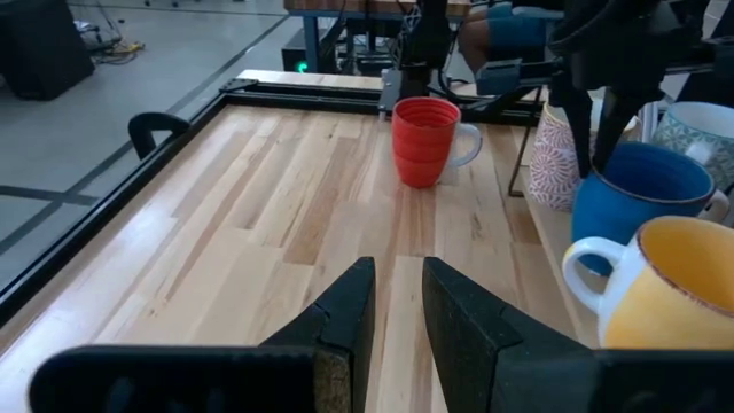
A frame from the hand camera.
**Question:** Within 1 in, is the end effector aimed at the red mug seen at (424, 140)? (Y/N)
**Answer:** N

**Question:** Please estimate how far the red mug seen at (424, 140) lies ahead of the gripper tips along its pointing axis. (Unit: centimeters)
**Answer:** 36.4

